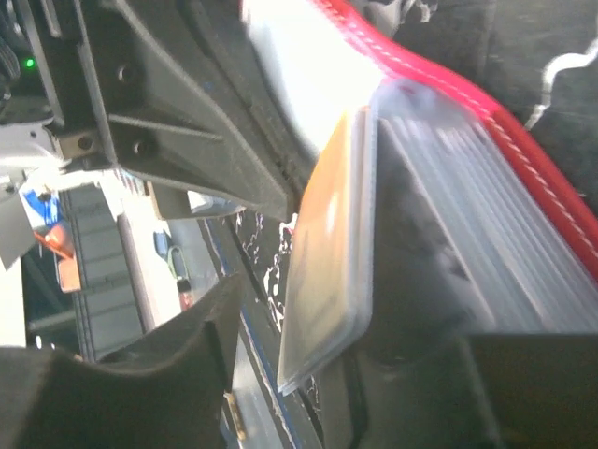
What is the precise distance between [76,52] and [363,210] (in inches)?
5.16

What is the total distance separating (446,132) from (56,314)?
130.01 inches

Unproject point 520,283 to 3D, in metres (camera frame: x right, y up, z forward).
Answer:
(0.042, -0.011, 0.079)

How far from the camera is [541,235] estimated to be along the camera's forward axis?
0.274ft

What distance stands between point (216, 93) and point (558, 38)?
0.092 meters

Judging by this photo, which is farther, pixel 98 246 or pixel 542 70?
pixel 98 246

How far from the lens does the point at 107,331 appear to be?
242.6 cm

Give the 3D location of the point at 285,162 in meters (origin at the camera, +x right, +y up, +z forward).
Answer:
(-0.005, 0.021, 0.136)

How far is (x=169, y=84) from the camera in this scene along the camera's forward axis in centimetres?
14.2

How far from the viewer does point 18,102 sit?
0.756 feet

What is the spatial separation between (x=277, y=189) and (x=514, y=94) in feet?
0.235

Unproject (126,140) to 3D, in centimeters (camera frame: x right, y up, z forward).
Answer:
(-6.9, 3.4, 16.0)

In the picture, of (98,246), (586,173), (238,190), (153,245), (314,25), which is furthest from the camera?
(98,246)

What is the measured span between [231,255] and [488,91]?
0.360 m

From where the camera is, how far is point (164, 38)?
126 millimetres

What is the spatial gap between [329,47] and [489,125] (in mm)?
50

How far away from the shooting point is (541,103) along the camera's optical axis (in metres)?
0.086

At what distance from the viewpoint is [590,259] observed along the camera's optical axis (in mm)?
81

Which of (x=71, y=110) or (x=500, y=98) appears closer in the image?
(x=500, y=98)

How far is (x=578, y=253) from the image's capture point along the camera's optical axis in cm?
8.3

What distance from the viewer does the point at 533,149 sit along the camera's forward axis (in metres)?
0.088

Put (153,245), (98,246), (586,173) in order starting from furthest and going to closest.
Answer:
(98,246)
(153,245)
(586,173)

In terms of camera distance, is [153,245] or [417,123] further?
[153,245]
